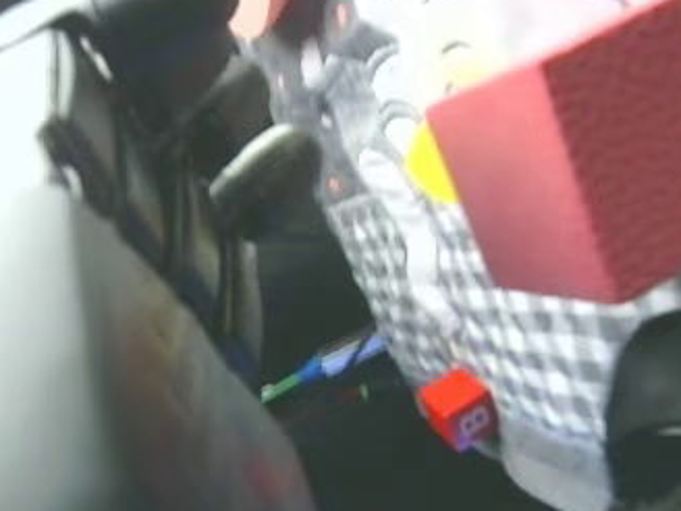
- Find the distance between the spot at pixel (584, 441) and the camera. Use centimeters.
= 28.3
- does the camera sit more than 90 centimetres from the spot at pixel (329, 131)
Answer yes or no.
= No.
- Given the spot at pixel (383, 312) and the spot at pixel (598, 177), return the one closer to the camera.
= spot at pixel (598, 177)
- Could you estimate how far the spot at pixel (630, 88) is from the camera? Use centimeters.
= 14.9
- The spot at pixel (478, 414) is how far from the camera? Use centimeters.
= 34.5
